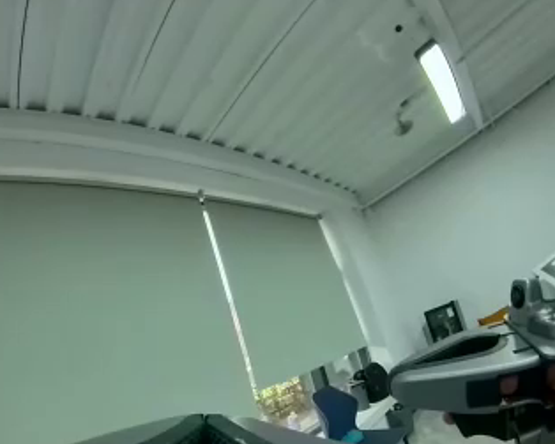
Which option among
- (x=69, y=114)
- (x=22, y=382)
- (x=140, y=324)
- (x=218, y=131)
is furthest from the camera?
(x=218, y=131)

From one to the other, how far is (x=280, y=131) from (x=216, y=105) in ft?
2.449

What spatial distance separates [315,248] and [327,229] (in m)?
0.505

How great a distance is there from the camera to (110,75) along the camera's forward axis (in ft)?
4.843

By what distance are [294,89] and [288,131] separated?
1.592ft

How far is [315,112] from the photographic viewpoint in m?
2.596

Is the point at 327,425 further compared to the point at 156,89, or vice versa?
the point at 156,89

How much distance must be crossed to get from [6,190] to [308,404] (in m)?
3.047

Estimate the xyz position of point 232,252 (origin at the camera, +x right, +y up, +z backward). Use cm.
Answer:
(-38.0, -25.2, -227.5)

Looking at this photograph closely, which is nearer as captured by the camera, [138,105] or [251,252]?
[138,105]

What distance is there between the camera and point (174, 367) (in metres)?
1.356

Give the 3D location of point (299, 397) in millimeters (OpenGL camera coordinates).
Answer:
(285, -1589, -2185)

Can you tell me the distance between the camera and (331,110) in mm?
2655

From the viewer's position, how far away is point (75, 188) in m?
1.557

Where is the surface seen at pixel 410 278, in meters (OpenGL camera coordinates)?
(1.999, -0.754, -3.917)

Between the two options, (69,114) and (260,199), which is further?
(260,199)

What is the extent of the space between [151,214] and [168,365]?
113.3 centimetres

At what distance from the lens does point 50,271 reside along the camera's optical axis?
3.757 ft

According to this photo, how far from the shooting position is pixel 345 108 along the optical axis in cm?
270.9

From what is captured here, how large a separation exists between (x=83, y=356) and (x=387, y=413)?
283.6 cm

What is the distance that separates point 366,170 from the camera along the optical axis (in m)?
3.925

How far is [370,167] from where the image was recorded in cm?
386.3

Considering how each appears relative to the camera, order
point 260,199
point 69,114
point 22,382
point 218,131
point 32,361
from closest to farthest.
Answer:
point 22,382 < point 32,361 < point 69,114 < point 218,131 < point 260,199
